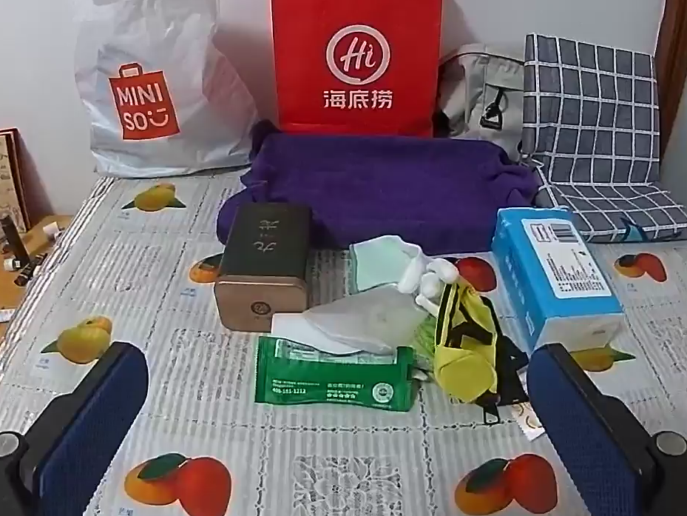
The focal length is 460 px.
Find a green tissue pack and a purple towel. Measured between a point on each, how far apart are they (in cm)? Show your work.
Green tissue pack: pixel (294, 372), depth ~ 34.4 cm
Purple towel: pixel (438, 195), depth ~ 58.8 cm
Gap in the image plane ~ 22.5 cm
Depth gap = 58.8 - 34.4 = 24.4 cm
Total distance = sqrt(gap in the image plane**2 + depth gap**2) = sqrt(22.5**2 + 24.4**2) = 33.2 cm
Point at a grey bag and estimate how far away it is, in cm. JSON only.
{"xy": [479, 81], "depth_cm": 62.3}
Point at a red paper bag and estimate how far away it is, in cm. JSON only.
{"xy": [356, 35], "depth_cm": 56.8}
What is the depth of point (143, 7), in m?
0.454
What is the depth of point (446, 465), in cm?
30.1
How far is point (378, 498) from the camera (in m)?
0.281
